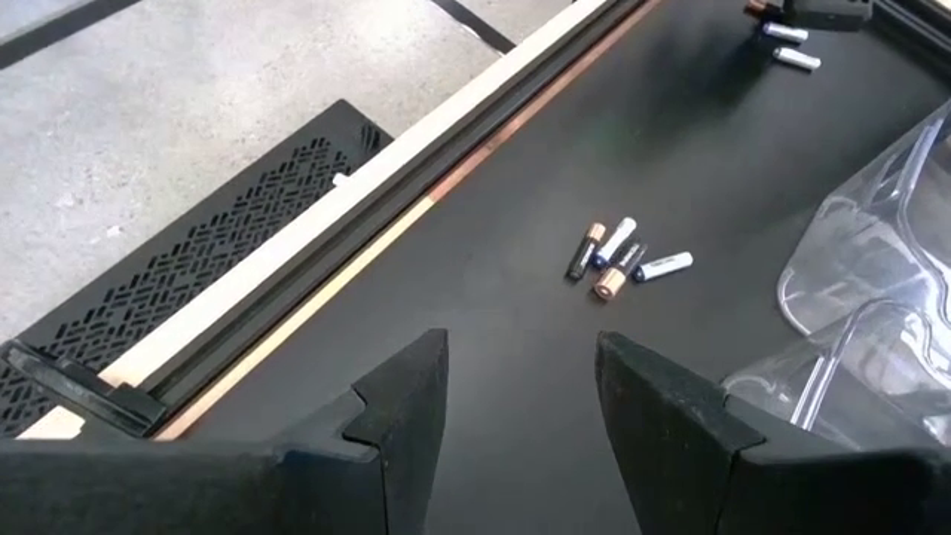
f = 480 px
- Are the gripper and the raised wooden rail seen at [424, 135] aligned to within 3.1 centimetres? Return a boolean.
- false
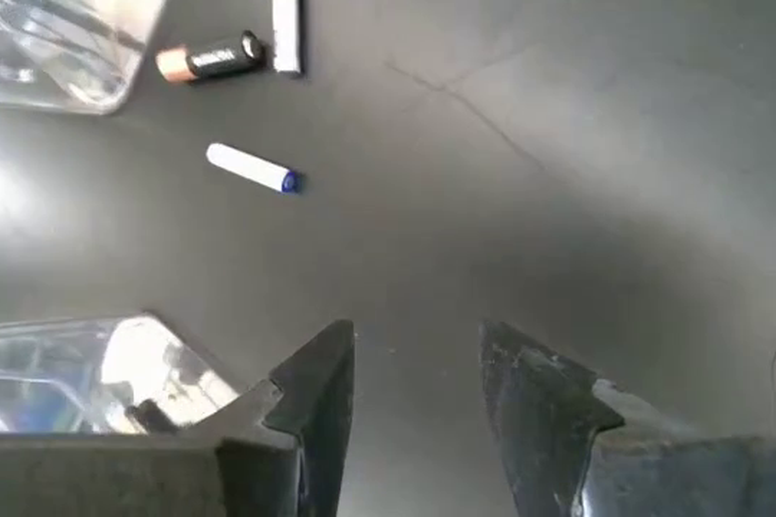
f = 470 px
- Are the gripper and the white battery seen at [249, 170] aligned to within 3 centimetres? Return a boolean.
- false
